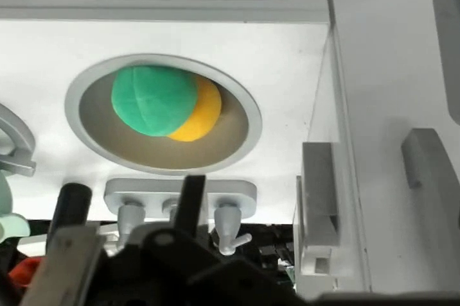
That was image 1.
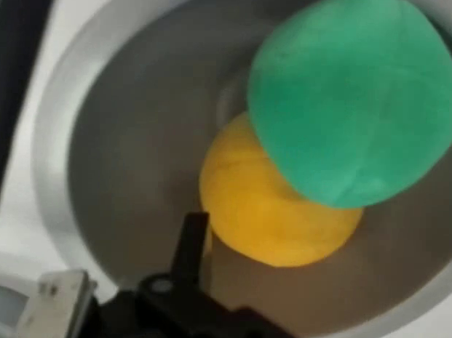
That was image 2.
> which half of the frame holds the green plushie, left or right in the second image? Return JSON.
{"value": "right"}
